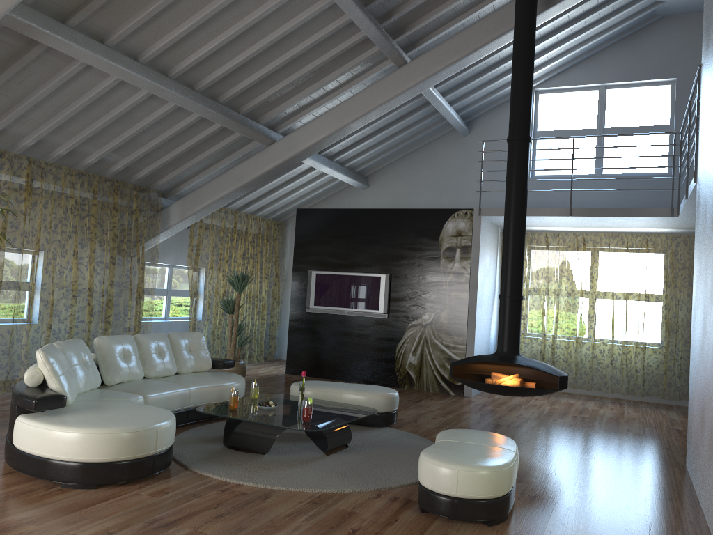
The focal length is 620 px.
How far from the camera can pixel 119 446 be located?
3.85m

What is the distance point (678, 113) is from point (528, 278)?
6068 mm

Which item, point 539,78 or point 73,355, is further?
point 539,78

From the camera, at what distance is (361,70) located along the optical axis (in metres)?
7.75

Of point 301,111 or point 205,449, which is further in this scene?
point 301,111

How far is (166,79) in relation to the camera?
6.31 m

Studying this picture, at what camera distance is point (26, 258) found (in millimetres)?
10394

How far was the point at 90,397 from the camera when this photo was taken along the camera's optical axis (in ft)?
15.6

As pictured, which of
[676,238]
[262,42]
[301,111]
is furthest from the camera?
[676,238]

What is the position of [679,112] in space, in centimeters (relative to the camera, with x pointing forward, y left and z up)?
(916, -480, 230)

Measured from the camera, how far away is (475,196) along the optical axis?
1032cm

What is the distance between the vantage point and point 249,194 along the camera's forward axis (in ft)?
32.8

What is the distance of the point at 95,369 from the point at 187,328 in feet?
17.9

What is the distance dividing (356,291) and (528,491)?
517cm

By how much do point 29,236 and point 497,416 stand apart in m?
8.03

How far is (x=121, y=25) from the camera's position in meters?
5.54

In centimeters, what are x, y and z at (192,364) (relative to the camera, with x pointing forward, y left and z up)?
(633, 168, -100)

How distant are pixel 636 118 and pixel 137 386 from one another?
8197mm

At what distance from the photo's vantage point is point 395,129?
9.83 metres

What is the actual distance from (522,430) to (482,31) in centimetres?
446

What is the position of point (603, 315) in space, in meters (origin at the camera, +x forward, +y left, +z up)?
(13.86, -5.54, -1.07)

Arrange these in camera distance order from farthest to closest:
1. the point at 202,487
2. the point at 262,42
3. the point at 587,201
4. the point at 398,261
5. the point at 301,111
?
the point at 587,201
the point at 398,261
the point at 301,111
the point at 262,42
the point at 202,487

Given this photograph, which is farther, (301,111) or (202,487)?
(301,111)
